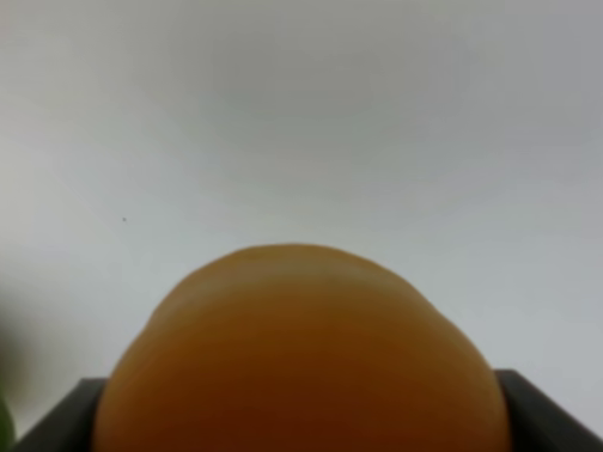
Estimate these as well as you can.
> I'd like the distance from the camera to pixel <445, 62>.
~18.3 centimetres
> distance from camera to pixel <138, 221>?
~19.5 centimetres
> What's the depth to pixel <166, 43>?
~17.6 centimetres
> Identify the one closer to the camera: pixel <35, 372> or pixel <121, 127>.
pixel <121, 127>
> Work out how far pixel <166, 43> is from pixel <138, 221>.
~4.9 centimetres
> what depth is pixel <522, 28> at
~18.1 centimetres
